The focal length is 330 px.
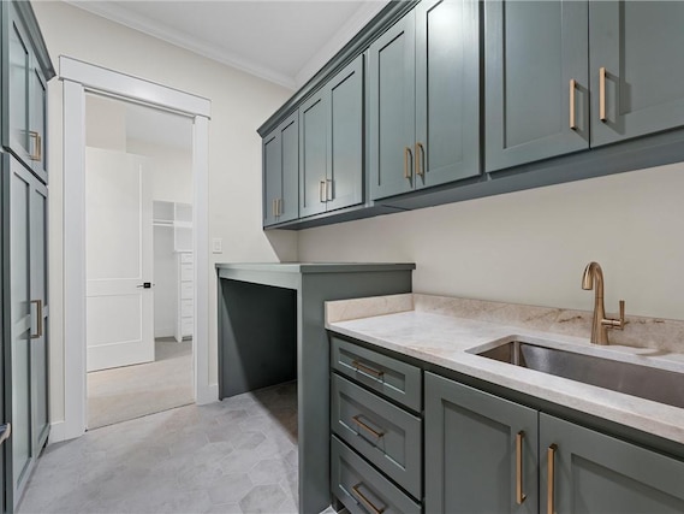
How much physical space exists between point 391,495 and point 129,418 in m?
2.08

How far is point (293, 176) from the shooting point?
7.87 feet

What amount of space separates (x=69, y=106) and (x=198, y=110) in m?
0.78

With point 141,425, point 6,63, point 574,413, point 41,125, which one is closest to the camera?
point 574,413

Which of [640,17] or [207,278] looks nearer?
[640,17]

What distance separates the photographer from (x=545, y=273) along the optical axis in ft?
4.45

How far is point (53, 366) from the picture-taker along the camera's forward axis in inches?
83.3

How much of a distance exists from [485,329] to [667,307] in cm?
59

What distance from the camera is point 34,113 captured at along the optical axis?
68.8 inches

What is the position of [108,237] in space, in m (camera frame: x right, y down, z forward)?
(-2.38, -0.20, 3.50)

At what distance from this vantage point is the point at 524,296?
142 cm

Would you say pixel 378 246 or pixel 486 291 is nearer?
pixel 486 291

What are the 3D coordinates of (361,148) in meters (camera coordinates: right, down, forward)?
(0.10, -0.57, 1.73)

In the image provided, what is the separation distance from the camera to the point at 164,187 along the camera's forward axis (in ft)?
15.8

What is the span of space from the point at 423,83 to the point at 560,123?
1.98ft

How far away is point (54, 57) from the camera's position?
211cm

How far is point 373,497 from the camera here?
1277mm

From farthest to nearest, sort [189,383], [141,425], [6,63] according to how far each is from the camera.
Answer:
[189,383], [141,425], [6,63]

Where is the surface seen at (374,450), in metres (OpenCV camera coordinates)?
(0.13, 0.74, 1.25)

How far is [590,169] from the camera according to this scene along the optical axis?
1.08 metres

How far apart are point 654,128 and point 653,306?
24.6 inches

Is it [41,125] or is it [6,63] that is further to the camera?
[41,125]

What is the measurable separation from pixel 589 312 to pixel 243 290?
2367mm
